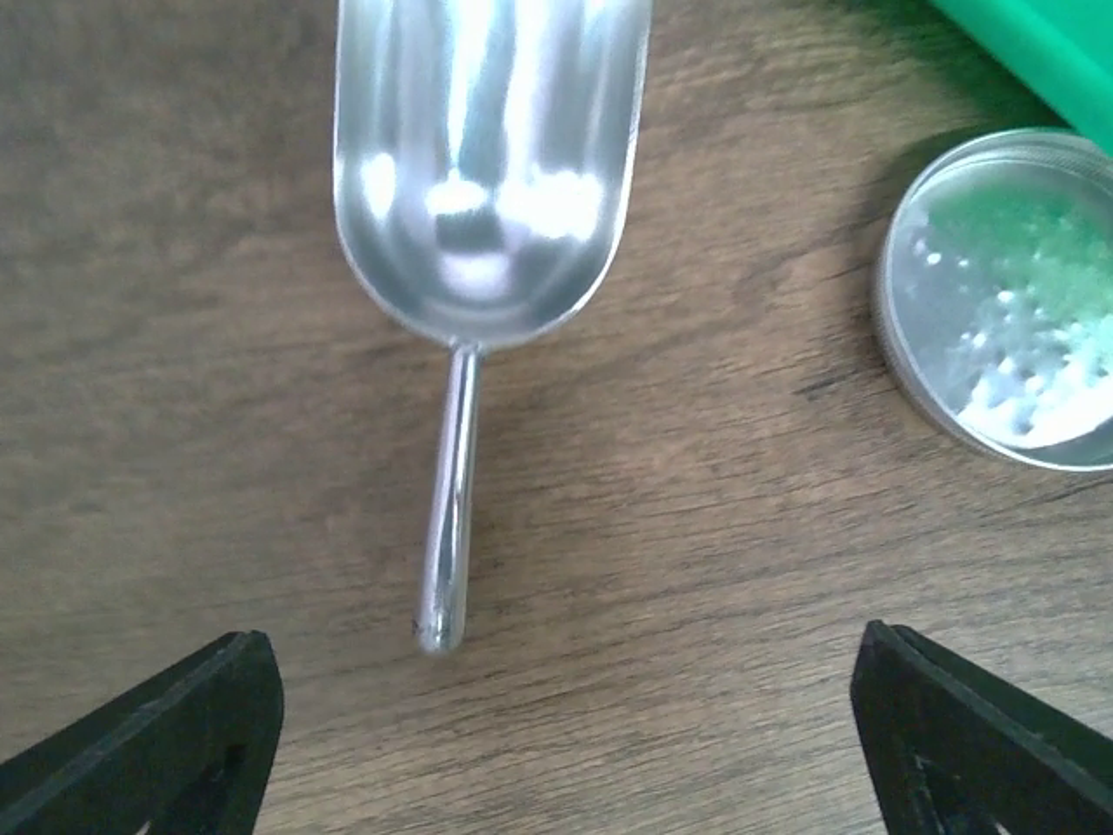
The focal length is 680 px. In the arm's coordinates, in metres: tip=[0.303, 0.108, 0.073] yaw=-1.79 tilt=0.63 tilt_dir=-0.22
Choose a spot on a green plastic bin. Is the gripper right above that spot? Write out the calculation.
Green plastic bin: pixel (1053, 44)
Going straight down, the gripper lands at: (568, 626)
Error right in the picture ≈ 0.107 m
Error up in the picture ≈ 0.124 m
Picture right, in the arm's axes = (cos(yaw), sin(yaw)) = (cos(-1.79), sin(-1.79)) = (-0.217, -0.976)
Picture up, in the arm's axes = (-sin(yaw), cos(yaw)) = (0.976, -0.217)
Move = error right · picture right + error up · picture up = 0.107 · (-0.217, -0.976) + 0.124 · (0.976, -0.217) = (0.098, -0.131) m
New position = tip + move = (0.303, 0.108) + (0.098, -0.131) = (0.401, -0.023) m
Distance to move = √(0.098² + (-0.131)²) = 0.164 m
Lined up (within 0.02 m)? 0.164 ≥ 0.02, so no
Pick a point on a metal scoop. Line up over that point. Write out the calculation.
Metal scoop: pixel (435, 225)
Going straight down, the gripper lands at: (568, 626)
Error right in the picture ≈ -0.028 m
Error up in the picture ≈ 0.087 m
Picture right, in the arm's axes = (cos(yaw), sin(yaw)) = (cos(-1.79), sin(-1.79)) = (-0.217, -0.976)
Picture up, in the arm's axes = (-sin(yaw), cos(yaw)) = (0.976, -0.217)
Move = error right · picture right + error up · picture up = -0.028 · (-0.217, -0.976) + 0.087 · (0.976, -0.217) = (0.091, 0.008) m
New position = tip + move = (0.303, 0.108) + (0.091, 0.008) = (0.394, 0.116) m
Distance to move = √(0.091² + 0.008²) = 0.091 m
Lined up before moving (within 0.02 m)? 0.091 ≥ 0.02, so no
